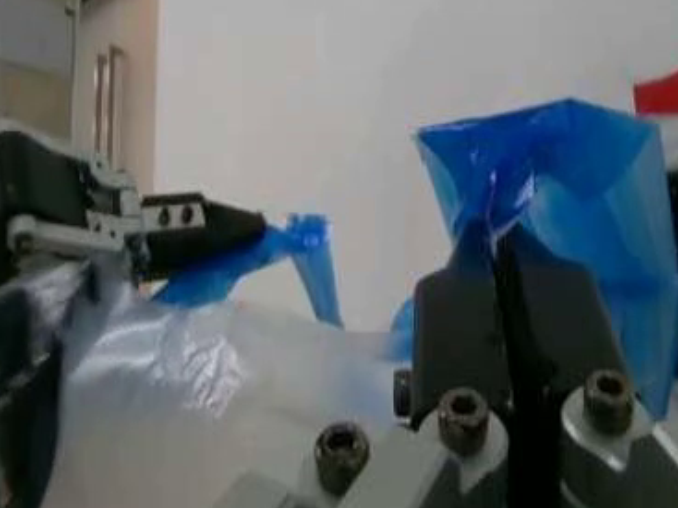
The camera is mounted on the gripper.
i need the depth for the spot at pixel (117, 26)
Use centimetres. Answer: 421.3 centimetres
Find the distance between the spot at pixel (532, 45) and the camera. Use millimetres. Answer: 562 millimetres
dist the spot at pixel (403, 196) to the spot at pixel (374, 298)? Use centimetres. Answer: 9.2 centimetres
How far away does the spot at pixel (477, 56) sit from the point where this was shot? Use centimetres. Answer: 60.4 centimetres
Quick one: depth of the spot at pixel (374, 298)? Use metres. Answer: 0.676 metres
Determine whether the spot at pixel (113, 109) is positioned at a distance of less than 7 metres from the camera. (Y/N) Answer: Y
